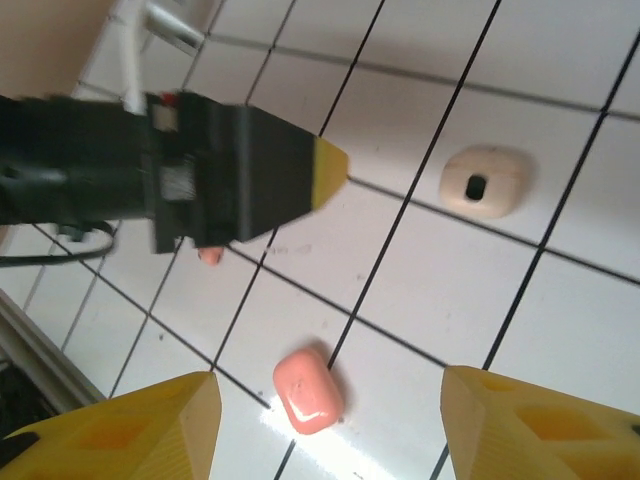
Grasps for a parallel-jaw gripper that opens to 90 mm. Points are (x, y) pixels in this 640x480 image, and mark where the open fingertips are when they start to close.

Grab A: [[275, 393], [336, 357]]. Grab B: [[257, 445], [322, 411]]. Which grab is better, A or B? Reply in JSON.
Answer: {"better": "A", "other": "finger_hits_object"}

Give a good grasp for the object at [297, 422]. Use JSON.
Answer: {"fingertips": [[279, 409], [344, 368]]}

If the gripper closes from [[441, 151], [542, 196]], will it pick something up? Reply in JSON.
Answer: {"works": true}

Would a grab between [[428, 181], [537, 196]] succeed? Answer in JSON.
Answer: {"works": true}

